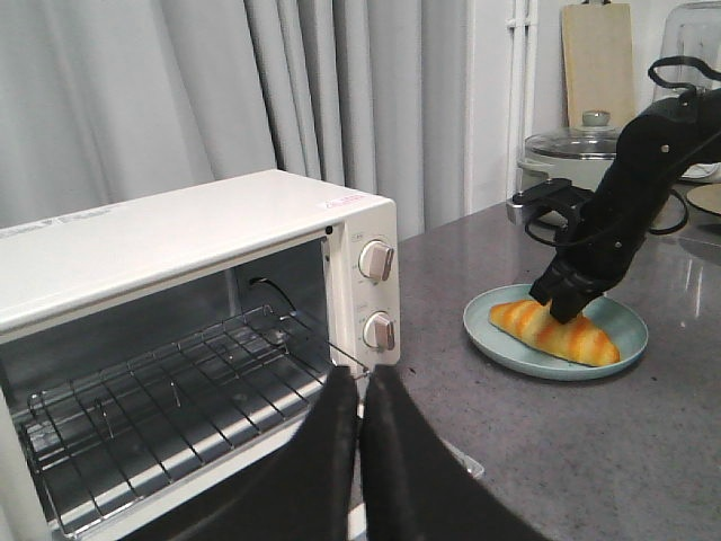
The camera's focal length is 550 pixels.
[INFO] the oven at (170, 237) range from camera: 17.5 in
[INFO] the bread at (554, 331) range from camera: 23.8 in
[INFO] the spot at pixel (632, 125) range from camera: 18.2 in
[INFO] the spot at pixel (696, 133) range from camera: 16.7 in
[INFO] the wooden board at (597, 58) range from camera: 47.9 in
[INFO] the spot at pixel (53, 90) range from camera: 23.9 in
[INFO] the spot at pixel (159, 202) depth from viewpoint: 21.3 in
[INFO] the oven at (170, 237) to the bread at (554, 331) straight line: 16.1 in
